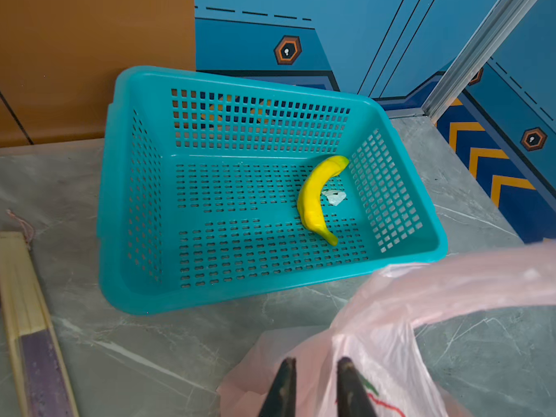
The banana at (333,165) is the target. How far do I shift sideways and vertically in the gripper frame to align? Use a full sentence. It's 3.1 cm to the right and 4.2 cm down in the gripper's frame.
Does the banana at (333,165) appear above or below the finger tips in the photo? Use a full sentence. The banana at (333,165) appears above the finger tips in the photo.
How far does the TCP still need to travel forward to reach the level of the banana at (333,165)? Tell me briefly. The banana at (333,165): 36.6 cm.
